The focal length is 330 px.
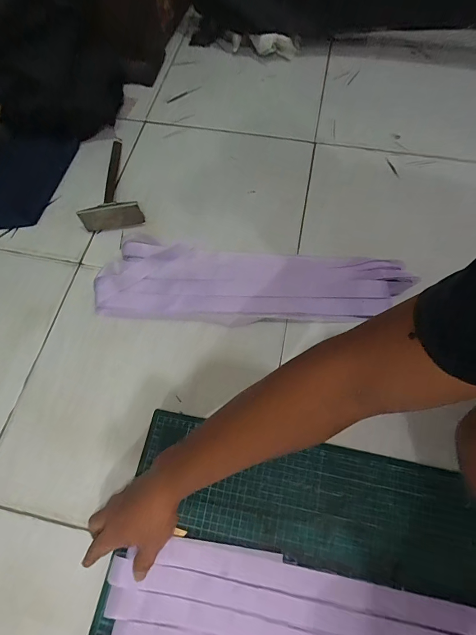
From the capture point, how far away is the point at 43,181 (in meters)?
0.70

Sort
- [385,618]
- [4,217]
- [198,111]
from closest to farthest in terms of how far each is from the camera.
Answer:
1. [385,618]
2. [4,217]
3. [198,111]

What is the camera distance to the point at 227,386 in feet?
1.66

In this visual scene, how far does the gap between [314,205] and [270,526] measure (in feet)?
2.38

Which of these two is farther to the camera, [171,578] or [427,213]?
[427,213]

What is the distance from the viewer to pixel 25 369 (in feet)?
1.74

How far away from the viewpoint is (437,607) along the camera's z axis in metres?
0.40

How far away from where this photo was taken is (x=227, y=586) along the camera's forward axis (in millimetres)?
411

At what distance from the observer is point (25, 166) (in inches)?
26.36

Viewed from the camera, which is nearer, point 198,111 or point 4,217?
point 4,217

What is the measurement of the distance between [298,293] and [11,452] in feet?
1.66

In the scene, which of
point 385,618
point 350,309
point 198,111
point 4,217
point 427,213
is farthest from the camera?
point 198,111

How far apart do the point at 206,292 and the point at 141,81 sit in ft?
1.97

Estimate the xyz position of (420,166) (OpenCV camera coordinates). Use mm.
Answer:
(391, -324, 699)

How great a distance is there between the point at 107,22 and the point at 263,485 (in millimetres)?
927

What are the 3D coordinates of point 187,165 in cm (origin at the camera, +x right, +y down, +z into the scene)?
(-12.1, -36.5, 78.6)

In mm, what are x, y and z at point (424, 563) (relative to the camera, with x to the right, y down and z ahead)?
(240, 316, 420)

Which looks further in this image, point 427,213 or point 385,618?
point 427,213

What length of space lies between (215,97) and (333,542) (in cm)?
116.1

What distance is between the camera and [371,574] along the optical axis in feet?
1.36

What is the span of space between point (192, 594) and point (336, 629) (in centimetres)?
17.8

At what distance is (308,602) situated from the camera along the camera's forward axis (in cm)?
40.2

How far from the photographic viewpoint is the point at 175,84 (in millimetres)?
991
